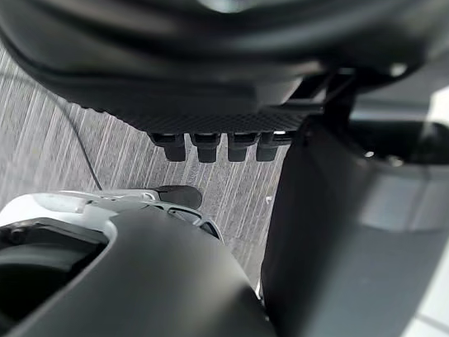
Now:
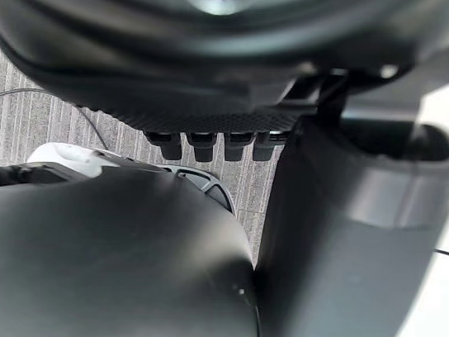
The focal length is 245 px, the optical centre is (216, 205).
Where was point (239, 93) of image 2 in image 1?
on the gripper
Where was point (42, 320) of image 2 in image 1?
out of view
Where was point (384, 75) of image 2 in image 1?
moved
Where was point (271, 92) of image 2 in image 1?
on the gripper
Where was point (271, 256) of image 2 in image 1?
on the gripper
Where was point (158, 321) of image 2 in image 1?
out of view
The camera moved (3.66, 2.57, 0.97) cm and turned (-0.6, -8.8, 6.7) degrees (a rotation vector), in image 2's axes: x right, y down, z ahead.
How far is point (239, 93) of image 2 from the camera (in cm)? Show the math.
In image 1: it moves with the camera, so can't triangulate
Estimated depth ≈ 5.6 cm
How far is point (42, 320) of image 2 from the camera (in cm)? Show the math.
In image 1: out of view, so can't triangulate
Estimated depth ≈ 5.4 cm
